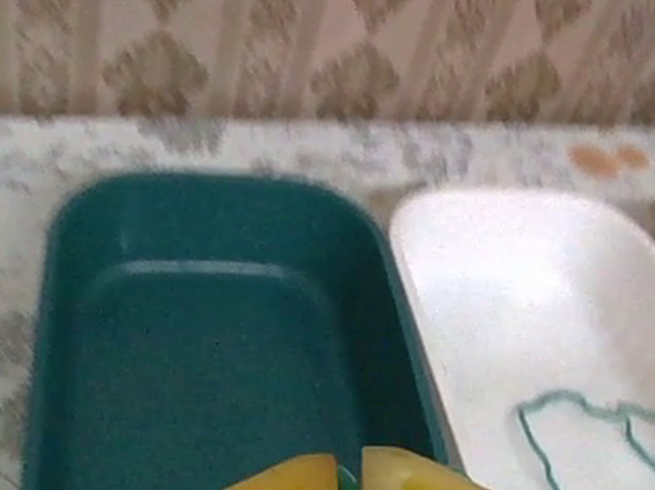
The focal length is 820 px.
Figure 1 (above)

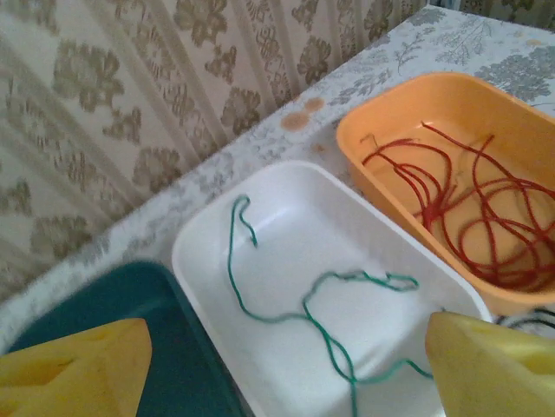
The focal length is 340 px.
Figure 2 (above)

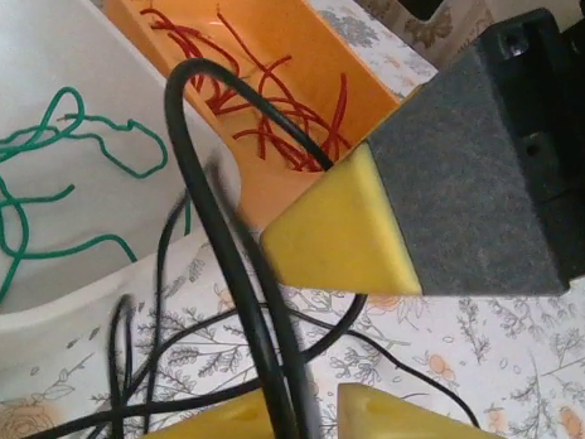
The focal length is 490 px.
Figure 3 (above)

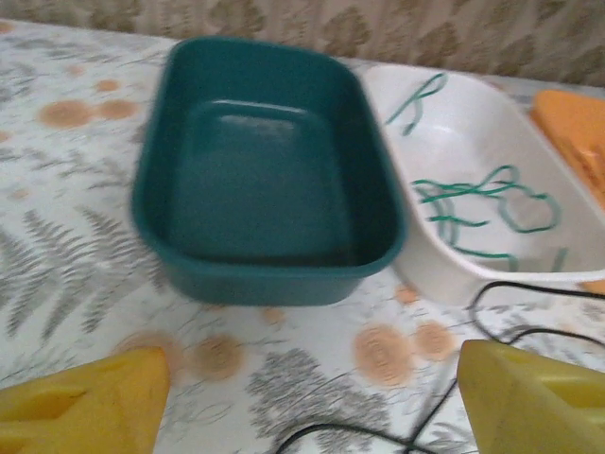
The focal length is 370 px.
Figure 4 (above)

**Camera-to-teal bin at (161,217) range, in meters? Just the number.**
0.240

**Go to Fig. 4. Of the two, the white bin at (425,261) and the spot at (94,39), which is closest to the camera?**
white bin at (425,261)

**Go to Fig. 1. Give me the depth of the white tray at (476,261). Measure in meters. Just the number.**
0.492

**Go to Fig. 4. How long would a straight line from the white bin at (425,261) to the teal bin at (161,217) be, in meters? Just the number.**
0.176

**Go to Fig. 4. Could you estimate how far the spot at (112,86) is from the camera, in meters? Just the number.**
0.354

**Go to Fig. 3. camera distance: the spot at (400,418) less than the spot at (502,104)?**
Yes

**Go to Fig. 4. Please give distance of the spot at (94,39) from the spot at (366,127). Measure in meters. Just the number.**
0.321

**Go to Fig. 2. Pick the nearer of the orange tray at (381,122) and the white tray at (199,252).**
white tray

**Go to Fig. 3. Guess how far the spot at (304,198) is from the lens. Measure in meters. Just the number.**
0.112

